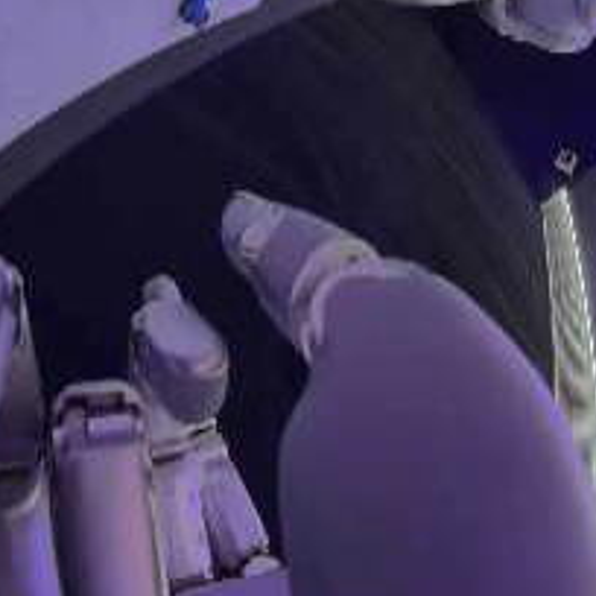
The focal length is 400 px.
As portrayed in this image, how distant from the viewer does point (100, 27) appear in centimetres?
22.1

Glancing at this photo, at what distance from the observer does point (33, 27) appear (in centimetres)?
16.7

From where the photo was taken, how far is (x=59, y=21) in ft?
0.603

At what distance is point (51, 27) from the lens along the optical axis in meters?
0.181

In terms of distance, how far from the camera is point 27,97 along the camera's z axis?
200mm

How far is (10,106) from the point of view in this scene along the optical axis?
19.0 cm

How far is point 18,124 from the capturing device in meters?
0.207

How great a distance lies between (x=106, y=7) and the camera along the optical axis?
21.1cm

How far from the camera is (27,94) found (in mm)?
198
